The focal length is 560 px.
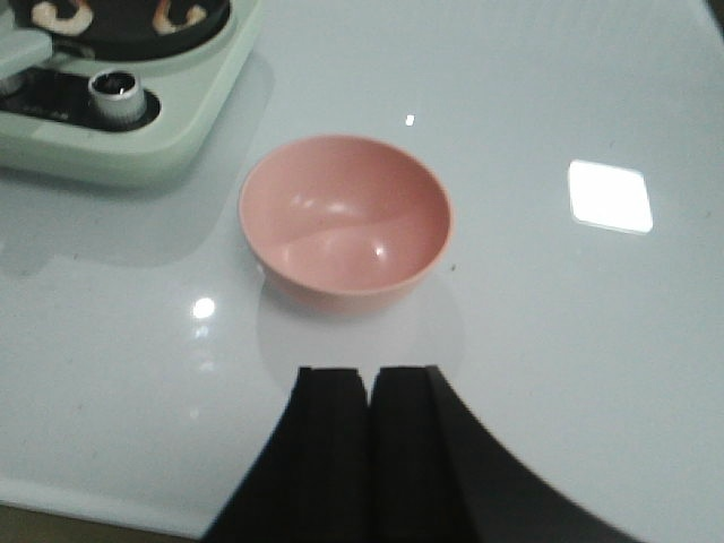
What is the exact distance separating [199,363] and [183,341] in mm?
19

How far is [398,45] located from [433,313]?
33.1cm

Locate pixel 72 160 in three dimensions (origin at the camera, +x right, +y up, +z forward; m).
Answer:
(-0.184, 0.063, 0.362)

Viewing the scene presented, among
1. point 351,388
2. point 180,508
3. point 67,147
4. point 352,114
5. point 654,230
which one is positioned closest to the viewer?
point 351,388

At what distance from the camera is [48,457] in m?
0.293

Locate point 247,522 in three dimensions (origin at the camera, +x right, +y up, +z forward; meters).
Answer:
(-0.014, -0.033, 0.069)

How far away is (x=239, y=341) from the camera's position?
349 mm

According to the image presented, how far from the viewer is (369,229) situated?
1.305 ft

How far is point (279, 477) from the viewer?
0.078 meters

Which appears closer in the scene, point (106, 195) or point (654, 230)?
point (106, 195)

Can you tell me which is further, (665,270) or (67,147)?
(665,270)

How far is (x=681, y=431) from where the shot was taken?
0.346m

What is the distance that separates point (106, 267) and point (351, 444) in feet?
1.082

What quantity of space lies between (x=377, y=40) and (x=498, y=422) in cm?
41.6

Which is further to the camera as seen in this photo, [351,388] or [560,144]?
[560,144]

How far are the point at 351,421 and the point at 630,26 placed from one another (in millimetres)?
716

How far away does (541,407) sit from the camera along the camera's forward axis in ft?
1.130

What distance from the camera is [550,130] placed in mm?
525

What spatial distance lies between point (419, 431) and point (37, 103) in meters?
0.381

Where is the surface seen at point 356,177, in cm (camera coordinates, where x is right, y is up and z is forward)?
(-0.1, 5.9, 40.5)

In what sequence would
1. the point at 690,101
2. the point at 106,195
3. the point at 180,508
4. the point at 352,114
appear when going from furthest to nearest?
the point at 690,101 > the point at 352,114 > the point at 106,195 > the point at 180,508

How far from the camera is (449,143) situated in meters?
0.498

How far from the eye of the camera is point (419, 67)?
0.565 metres
